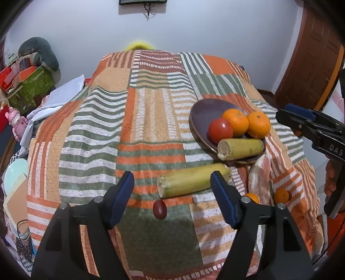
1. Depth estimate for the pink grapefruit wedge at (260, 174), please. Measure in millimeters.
Maybe 185 millimeters.
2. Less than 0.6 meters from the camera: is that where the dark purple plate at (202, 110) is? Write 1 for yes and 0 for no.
1
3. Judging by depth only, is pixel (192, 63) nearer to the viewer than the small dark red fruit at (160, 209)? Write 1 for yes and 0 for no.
0
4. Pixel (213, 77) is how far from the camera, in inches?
About 17 inches from the camera.
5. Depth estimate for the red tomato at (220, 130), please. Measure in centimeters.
Depth: 22 centimeters.
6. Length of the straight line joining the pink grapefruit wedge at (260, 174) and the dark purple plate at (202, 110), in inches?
It's about 7 inches.
